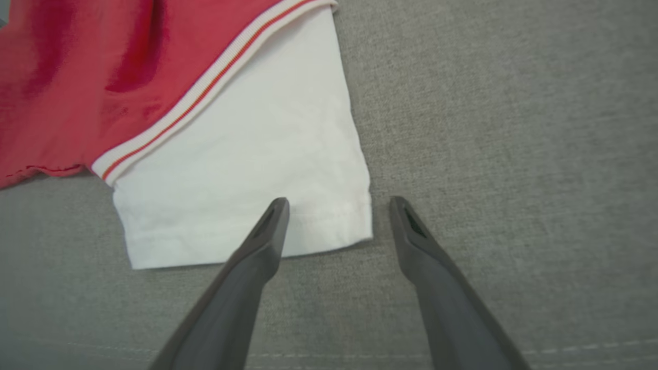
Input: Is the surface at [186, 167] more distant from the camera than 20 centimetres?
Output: No
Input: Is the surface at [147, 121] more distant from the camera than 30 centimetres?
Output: No
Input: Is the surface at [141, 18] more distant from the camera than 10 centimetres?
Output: Yes
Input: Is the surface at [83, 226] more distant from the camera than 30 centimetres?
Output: No
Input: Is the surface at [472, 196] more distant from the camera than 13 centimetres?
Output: No
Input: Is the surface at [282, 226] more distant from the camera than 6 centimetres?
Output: Yes
